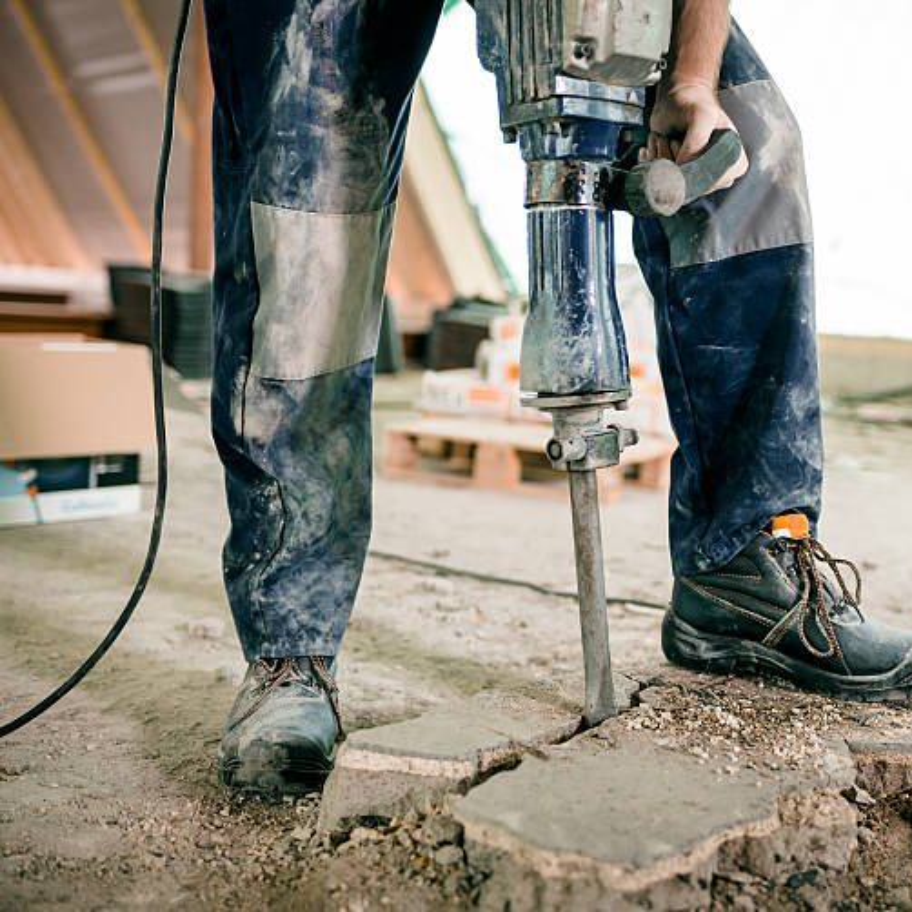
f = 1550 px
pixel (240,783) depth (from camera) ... 1.6 m
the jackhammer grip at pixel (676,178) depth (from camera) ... 1.5 m
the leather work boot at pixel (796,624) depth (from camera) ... 1.7 m
